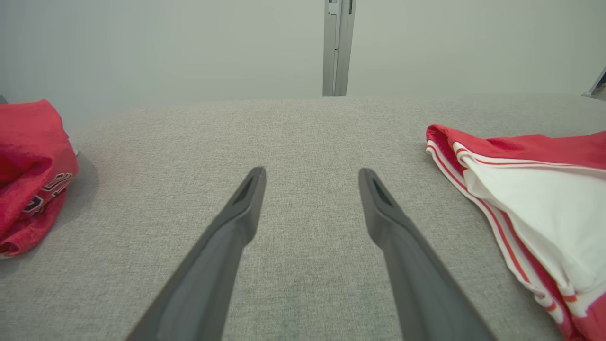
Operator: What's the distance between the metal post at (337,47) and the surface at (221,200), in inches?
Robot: Best guess: 23.8 in.
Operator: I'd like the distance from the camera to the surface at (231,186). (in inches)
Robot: It's 9.0 in away.
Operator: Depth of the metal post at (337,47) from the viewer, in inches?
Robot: 26.0 in, roughly.
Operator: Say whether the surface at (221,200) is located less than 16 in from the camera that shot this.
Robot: yep
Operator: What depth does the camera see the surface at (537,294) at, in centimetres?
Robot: The depth is 14.1 cm.
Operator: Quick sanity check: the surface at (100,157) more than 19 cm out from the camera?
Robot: yep
